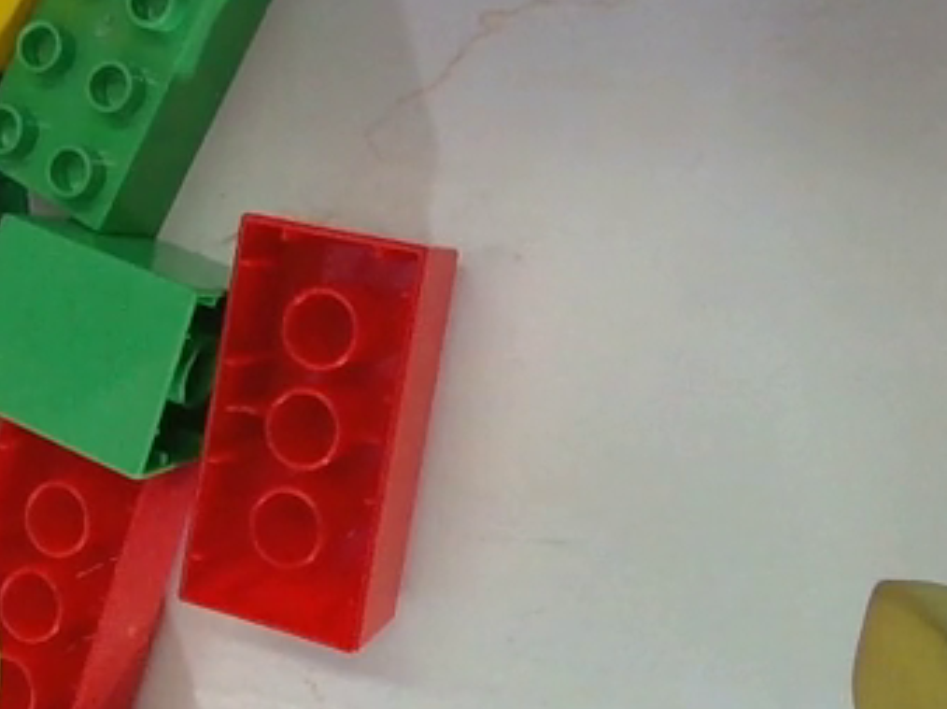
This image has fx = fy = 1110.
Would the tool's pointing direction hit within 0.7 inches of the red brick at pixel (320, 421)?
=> No.
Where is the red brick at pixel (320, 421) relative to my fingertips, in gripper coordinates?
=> Left: 0.7 inches; down: 1.3 inches; forward: 2.9 inches.
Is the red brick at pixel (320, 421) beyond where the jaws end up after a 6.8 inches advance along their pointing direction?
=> No.
